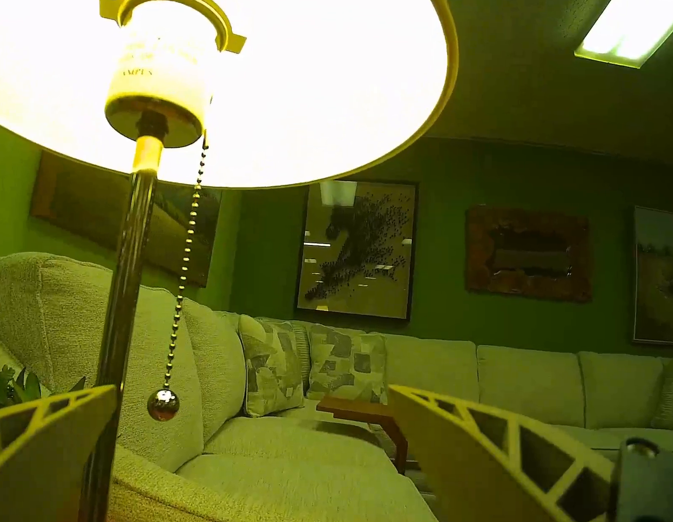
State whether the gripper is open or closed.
It is open.
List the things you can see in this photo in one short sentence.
A lit lamp with a pull chain, a pale sectional sofa, patterned cushions, a small wooden table, framed wall pieces, some leaves, a ceiling light and gripper fingers.
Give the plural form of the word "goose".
Geese
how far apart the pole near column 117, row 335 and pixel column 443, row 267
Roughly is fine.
2.9m
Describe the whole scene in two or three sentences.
A lit lamp with a beaded pull chain stands close to the camera, in front of a pale sectional sofa with patterned cushions. Framed pieces hang on the green walls behind, and a bright rectangular light is on the ceiling. The gripper's two fingers reach in from the lower edges of the view.
